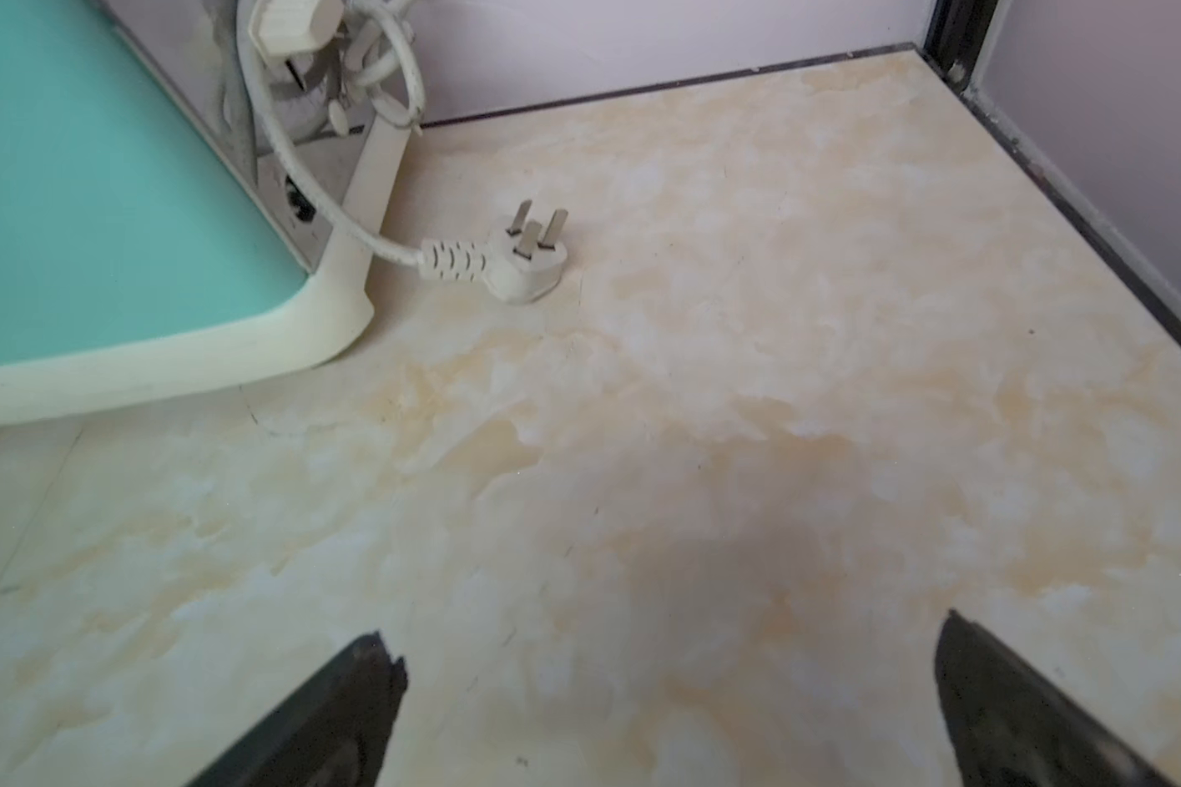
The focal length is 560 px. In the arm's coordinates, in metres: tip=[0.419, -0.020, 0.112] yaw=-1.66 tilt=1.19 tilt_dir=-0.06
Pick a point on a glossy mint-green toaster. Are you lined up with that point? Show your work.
Glossy mint-green toaster: pixel (58, 143)
Going straight down, the gripper lands at: (692, 754)
Offset right in the image ≈ -0.184 m
Offset up in the image ≈ 0.128 m
Image right, in the arm's axes = (cos(yaw), sin(yaw)) = (cos(-1.66), sin(-1.66)) = (-0.089, -0.996)
Image up, in the arm's axes = (-sin(yaw), cos(yaw)) = (0.996, -0.089)
Move = offset right × image right + offset up × image up = -0.184 × (-0.089, -0.996) + 0.128 × (0.996, -0.089) = (0.144, 0.172) m
Target = tip + move = (0.419, -0.020) + (0.144, 0.172) = (0.563, 0.152) m
Distance to move = √(0.144² + 0.172²) = 0.224 m
Lined up (within 0.02 m)? 0.224 ≥ 0.02, so no
